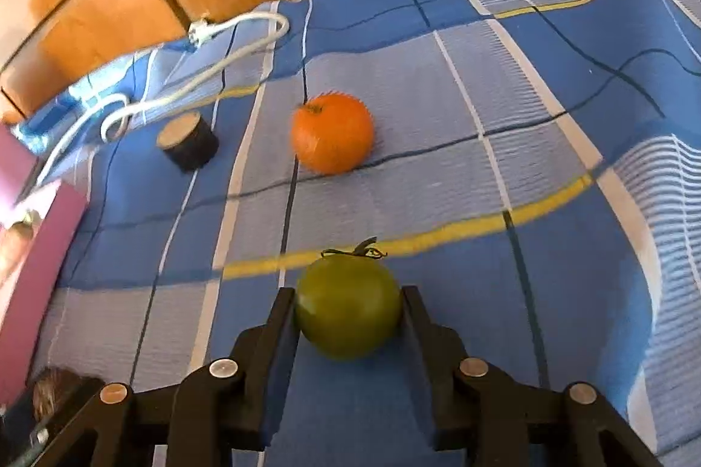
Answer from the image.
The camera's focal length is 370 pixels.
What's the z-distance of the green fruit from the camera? Estimated at 0.101 m.
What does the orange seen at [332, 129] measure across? I'd say 0.038 m.
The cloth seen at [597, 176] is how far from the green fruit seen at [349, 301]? About 0.104 m apart.
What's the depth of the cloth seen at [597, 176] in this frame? About 0.119 m.
